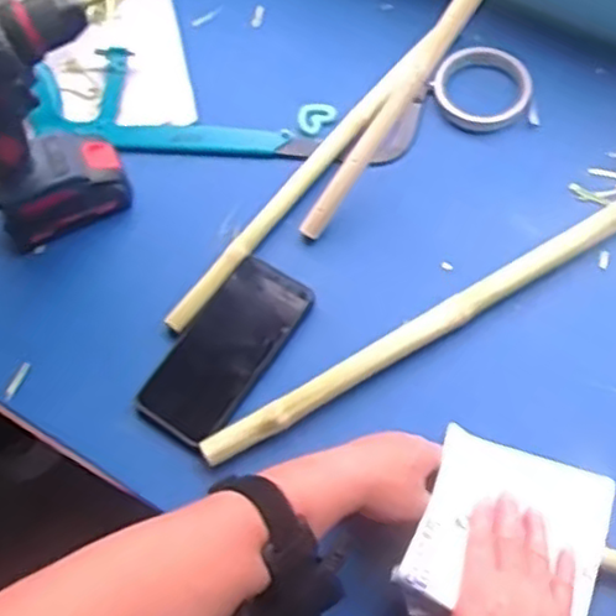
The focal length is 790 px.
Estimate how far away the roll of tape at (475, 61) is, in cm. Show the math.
Opposite edges: (430, 88), (533, 88)
Physical size parallel to the image plane: about 10.2 cm
Apparent size = 533 - 430 = 103 px
Distance = focal length * physical size / apparent size = 790 * 10.2 / 103 = 78.2 cm
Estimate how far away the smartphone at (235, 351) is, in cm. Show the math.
Opposite edges: (283, 272), (165, 431)
Physical size parallel to the image plane: about 16.9 cm
Apparent size = sqrt((283 - 165)^2 + (431 - 272)^2) = 198 px
Distance = focal length * physical size / apparent size = 790 * 16.9 / 198 = 67.4 cm
